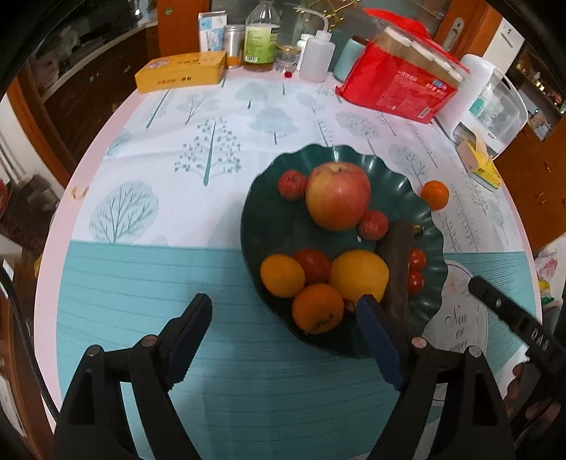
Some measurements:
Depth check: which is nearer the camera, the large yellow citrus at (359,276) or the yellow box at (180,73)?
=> large yellow citrus
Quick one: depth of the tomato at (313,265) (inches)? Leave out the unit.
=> 6.9
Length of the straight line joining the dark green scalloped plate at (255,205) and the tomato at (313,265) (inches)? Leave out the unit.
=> 3.1
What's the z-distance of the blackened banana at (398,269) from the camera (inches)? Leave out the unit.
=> 7.1
